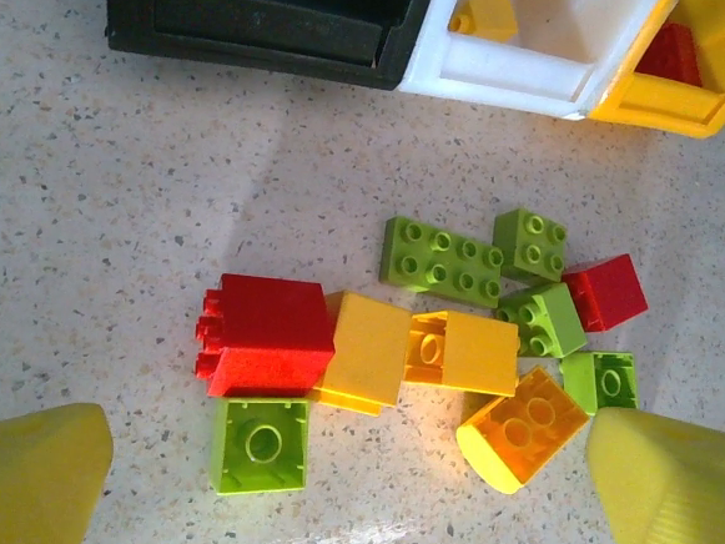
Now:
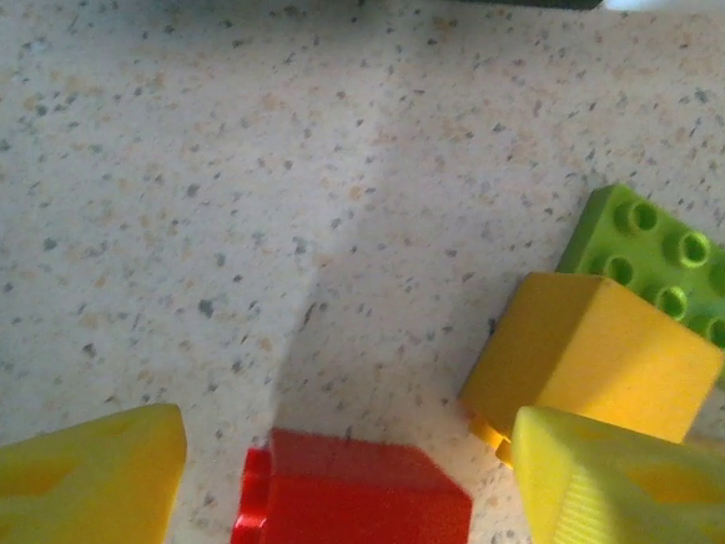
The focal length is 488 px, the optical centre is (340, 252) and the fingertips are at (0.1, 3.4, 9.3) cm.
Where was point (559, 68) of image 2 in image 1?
[381, 119]
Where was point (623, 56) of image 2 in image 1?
[415, 116]
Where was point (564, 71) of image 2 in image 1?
[383, 121]
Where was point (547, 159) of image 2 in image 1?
[375, 168]
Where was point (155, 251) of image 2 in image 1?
[148, 205]
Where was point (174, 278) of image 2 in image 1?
[159, 222]
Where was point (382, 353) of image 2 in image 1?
[283, 271]
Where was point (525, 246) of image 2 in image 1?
[363, 215]
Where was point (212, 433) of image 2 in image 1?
[183, 314]
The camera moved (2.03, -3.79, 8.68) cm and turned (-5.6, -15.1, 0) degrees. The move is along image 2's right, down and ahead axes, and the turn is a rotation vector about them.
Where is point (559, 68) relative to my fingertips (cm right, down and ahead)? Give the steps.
Match in image 1: (381, 119)
Lens distortion: small, but the parallax is too slight for a reliable depth
Estimated depth ≈ 13.8 cm
Right of the camera = (x - centre x) · depth / focal length = (559 - 340) · 13.8 / 488 = 6.2 cm
Down from the camera = (y - centre y) · depth / focal length = (68 - 252) · 13.8 / 488 = -5.2 cm
Offset = (right, down, depth) - fingertips = (6.2, -5.2, 13.8) - (0.1, 3.4, 9.3) = (6.1, -8.6, 4.5) cm
Between the fingers? no
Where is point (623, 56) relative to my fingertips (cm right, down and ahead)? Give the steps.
Match in image 1: (415, 116)
Lens distortion: small
Without the rotation = (415, 116) rotated by (5.6, 15.1, 0) degrees = (561, 49)
Shift in x = 561 - 623 = -62 px
Pixels from centre = 561 - 340 = 221 px
Depth = (focal length · move right - pixels from centre · move ahead) / shift = (488 · 2.03 - 221 · 8.68) / (-62) = (990.64 - 1918.28) / (-62) = -927.64 / (-62) = 15.0 cm
Right of the camera = (x - centre x) · depth / focal length = (623 - 340) · 15.0 / 488 = 8.7 cm
Down from the camera = (y - centre y) · depth / focal length = (56 - 252) · 15.0 / 488 = -6.0 cm
Offset = (right, down, depth) - fingertips = (8.7, -6.0, 15.0) - (0.1, 3.4, 9.3) = (8.6, -9.4, 5.7) cm
Between the fingers? no
